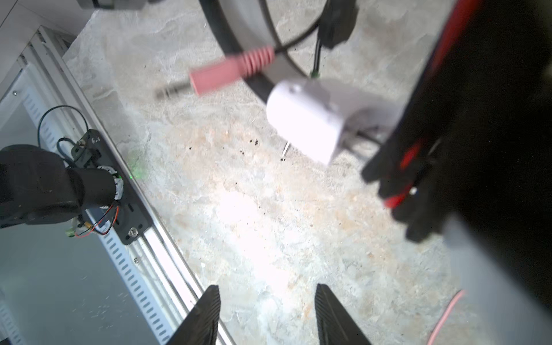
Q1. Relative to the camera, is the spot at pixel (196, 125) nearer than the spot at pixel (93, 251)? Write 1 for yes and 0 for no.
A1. 1

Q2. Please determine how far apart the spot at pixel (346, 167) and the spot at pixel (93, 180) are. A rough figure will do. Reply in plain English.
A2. Close to 38 centimetres.

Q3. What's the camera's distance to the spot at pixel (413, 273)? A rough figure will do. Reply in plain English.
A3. 26 centimetres or so.

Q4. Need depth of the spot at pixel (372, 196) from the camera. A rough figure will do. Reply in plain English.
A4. Approximately 26 centimetres.

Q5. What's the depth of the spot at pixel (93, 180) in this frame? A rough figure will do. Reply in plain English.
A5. It's 30 centimetres away.

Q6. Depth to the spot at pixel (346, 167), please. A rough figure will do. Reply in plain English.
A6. I'd estimate 27 centimetres.

